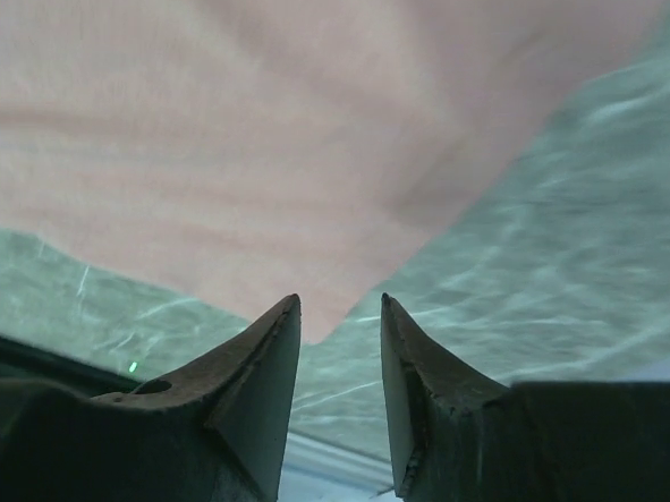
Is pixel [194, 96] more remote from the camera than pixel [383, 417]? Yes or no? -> no
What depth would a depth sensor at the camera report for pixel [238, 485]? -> 8.0 cm, roughly.
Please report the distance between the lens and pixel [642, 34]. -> 13.6 cm or so.
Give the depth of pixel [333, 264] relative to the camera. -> 22.5 cm or so.
